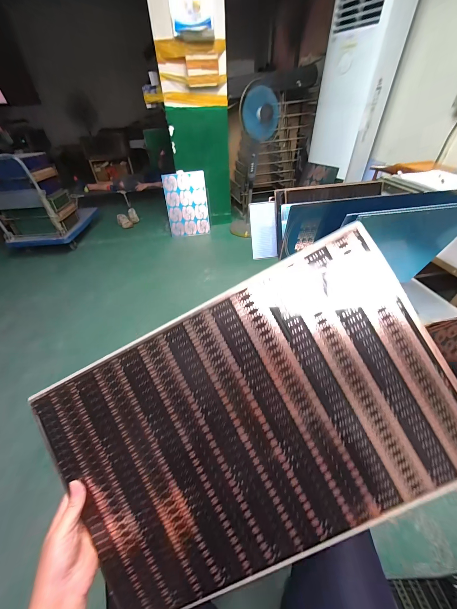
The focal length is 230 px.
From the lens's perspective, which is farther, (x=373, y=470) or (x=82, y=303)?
(x=82, y=303)

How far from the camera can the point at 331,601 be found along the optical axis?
372mm

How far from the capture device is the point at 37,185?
175.8 cm

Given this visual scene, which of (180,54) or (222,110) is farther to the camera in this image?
(222,110)

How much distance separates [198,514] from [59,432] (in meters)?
0.22

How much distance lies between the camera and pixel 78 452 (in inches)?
12.68

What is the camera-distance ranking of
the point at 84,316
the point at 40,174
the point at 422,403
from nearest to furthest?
the point at 422,403 → the point at 84,316 → the point at 40,174

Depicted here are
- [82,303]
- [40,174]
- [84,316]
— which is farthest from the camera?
[40,174]

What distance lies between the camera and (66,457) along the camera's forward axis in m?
0.32

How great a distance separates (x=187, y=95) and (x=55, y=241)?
1573 mm

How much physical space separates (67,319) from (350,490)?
1.61 m

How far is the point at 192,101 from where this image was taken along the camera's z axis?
5.984 feet

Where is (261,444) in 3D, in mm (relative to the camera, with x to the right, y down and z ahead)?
(42, 179, 299)

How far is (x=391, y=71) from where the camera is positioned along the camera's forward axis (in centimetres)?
166.9

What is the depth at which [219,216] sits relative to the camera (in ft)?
7.91

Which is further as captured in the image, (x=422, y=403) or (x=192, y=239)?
(x=192, y=239)

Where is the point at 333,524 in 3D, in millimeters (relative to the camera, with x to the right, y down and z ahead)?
(128, 269, 285)

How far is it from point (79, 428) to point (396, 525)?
1073mm

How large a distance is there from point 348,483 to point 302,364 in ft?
0.50

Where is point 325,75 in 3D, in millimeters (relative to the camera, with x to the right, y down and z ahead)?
(790, -1864, 1901)

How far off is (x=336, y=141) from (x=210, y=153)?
111.9cm

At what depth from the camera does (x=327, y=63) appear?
1854mm

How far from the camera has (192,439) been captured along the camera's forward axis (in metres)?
0.31
